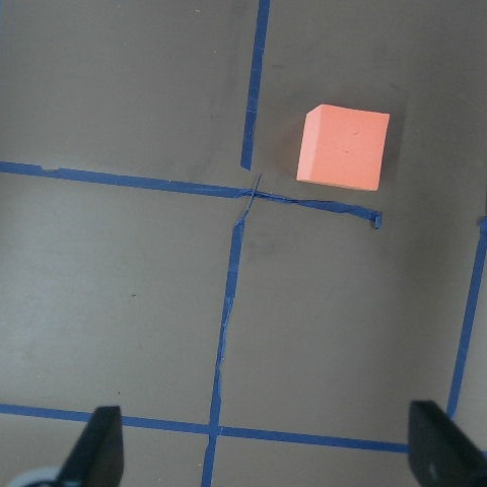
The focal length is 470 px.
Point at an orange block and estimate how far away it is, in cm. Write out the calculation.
Location: (343, 139)
Opposite edges: (303, 141), (381, 153)
Size in the image = sqrt((381 - 303)**2 + (153 - 141)**2) = 79 px
Actual size ~ 6.9 cm
Distance from the camera = focal length * actual size / size in the image = 470 * 6.9 / 79 = 41.1 cm
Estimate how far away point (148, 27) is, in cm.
42.8
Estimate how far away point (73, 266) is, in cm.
45.7
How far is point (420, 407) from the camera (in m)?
0.140
